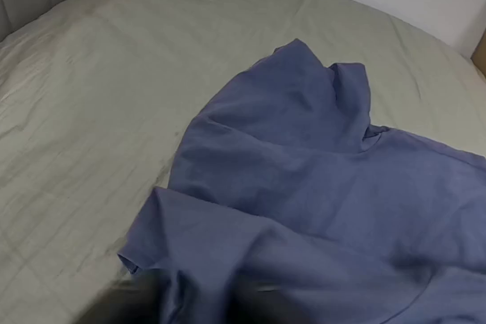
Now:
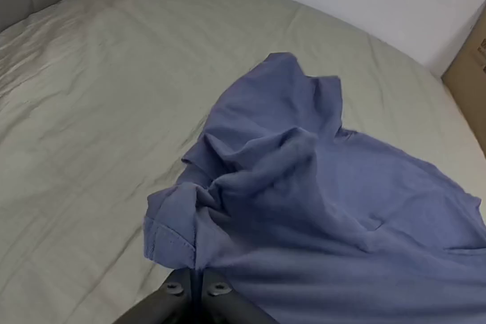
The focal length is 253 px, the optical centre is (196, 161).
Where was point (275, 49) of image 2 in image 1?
[281, 42]
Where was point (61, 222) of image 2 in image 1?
[4, 297]
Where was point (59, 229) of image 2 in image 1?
[3, 305]
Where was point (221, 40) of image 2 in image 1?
[213, 37]
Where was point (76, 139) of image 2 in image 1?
[23, 189]
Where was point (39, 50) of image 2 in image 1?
[5, 76]
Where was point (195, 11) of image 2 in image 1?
[183, 7]
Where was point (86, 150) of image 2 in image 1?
[32, 203]
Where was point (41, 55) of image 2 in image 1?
[6, 82]
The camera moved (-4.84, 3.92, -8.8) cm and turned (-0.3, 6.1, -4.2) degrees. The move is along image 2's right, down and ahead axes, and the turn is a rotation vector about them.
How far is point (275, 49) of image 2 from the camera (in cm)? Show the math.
In image 1: (281, 42)
Lens distortion: too large to triangulate
Depth by eye ≈ 47.2 cm
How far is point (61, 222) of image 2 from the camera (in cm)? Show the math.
In image 1: (4, 297)
Lens distortion: too large to triangulate
Depth by eye ≈ 21.8 cm
